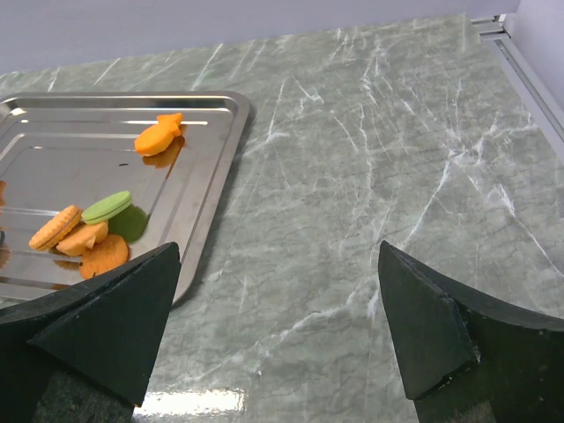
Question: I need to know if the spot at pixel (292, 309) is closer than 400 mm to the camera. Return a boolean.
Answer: True

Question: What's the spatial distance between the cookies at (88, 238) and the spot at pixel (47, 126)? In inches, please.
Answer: 9.0

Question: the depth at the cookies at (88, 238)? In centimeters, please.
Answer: 27.4

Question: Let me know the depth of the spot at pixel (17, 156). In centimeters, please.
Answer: 38.9

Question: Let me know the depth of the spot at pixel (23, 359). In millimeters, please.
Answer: 64

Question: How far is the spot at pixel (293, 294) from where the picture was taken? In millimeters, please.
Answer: 257

